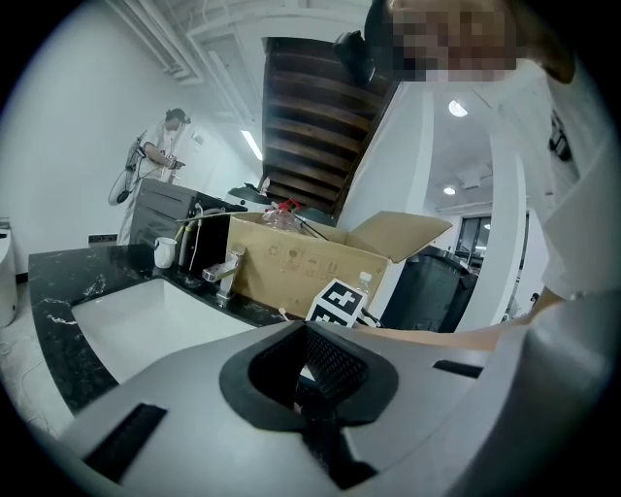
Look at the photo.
For this image, determine the depth of the spot at pixel (316, 276).
Answer: 0.43 m
Tell me how far into the scene the spot at pixel (437, 180) sits, measured from the camera.
Answer: 2.99 m
What's the camera depth reading for the spot at pixel (293, 191)?
Answer: 2.50 m
Estimate the camera's range to the spot at pixel (428, 260).
Answer: 0.74 m
Say how much deeper the spot at pixel (296, 182) sits than the spot at pixel (373, 126).
Answer: 1.05 m
How far away from the viewer does the spot at pixel (297, 167) sit?
Answer: 2.02 m
Not the pixel distance, the real one: how far is the spot at pixel (437, 180) from the spot at pixel (316, 276)?
Answer: 4.69 m
